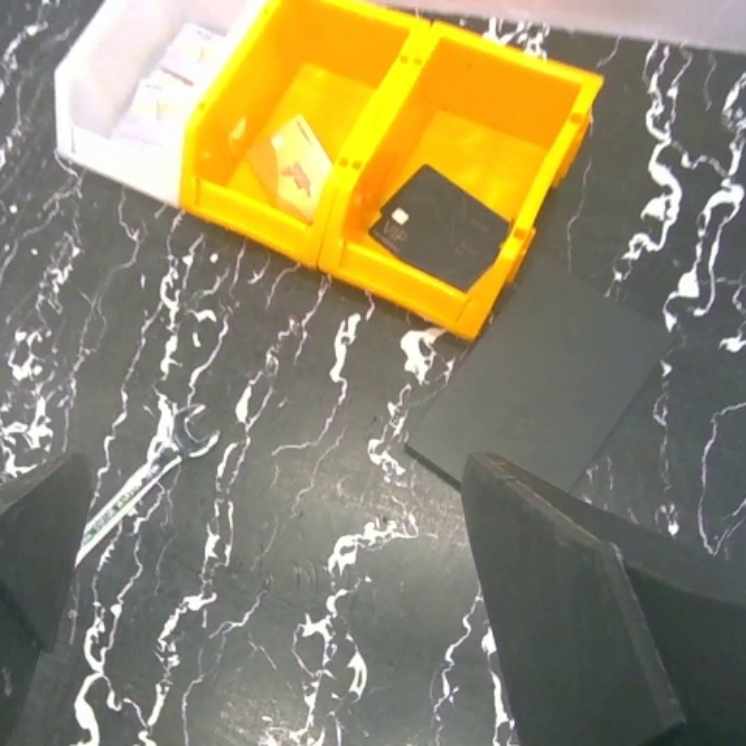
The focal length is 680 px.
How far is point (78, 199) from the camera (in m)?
0.56
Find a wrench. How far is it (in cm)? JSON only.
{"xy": [179, 449], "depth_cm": 48.8}
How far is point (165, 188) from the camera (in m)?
0.51
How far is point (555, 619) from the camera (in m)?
0.10
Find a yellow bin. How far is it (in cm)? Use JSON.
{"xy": [487, 120], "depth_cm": 50.7}
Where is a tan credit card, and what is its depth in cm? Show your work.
Location: (289, 159)
Endpoints: (267, 192), (326, 153)
Size in the image = √((326 - 267)² + (192 - 153)²) = 71 px
True size ≈ 5.4 cm
Distance = focal length · true size / size in the image = 680 · 5.4 / 71 = 51.7 cm
